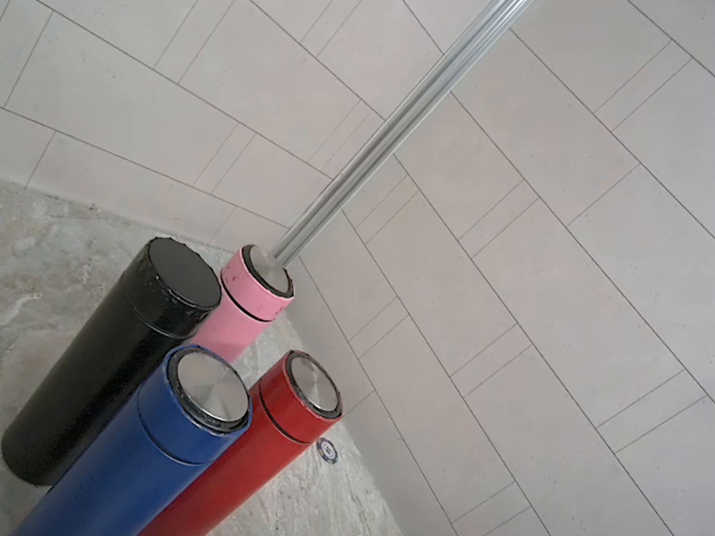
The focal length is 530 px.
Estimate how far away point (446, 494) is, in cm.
81.1
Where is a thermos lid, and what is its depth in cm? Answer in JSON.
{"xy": [177, 290], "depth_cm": 34.6}
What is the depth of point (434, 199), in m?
0.87
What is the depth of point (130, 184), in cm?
74.2
